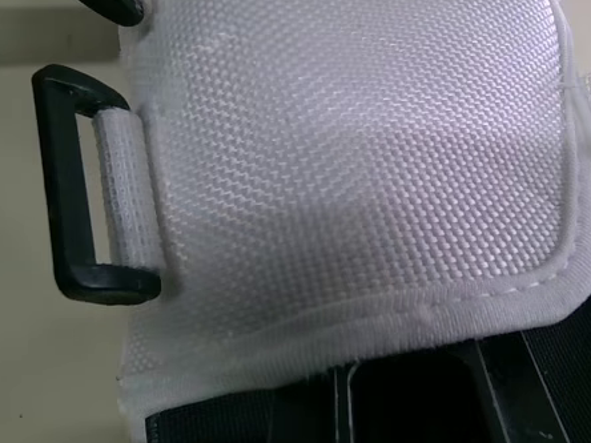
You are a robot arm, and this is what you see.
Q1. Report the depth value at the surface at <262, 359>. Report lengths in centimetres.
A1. It's roughly 7.3cm from the lens.

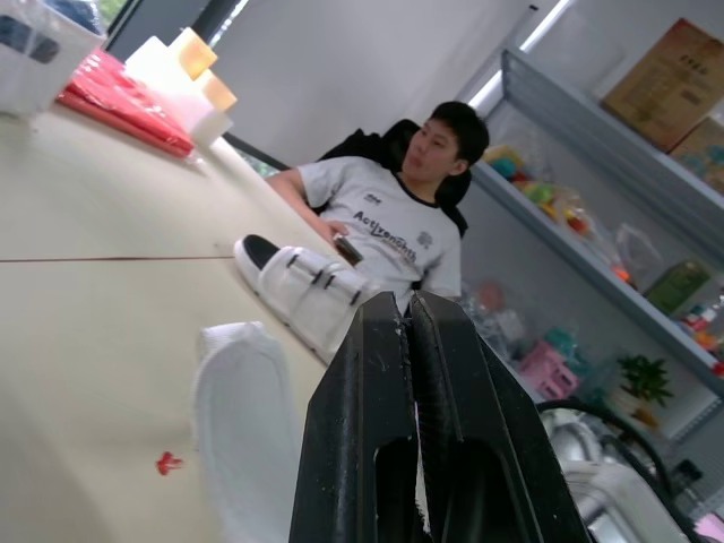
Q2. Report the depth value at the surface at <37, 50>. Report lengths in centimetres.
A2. It's roughly 29.8cm from the lens.

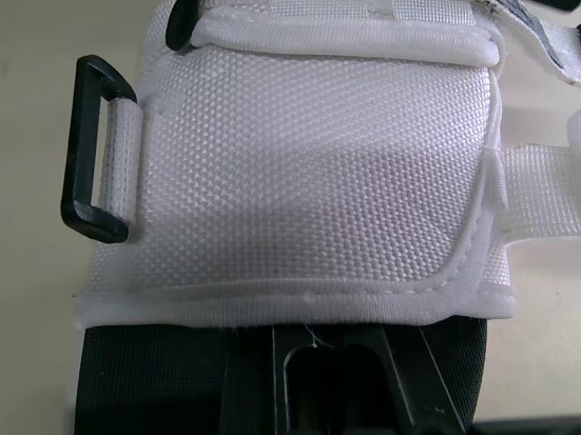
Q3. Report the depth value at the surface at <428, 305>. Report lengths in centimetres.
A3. It's roughly 7.0cm from the lens.

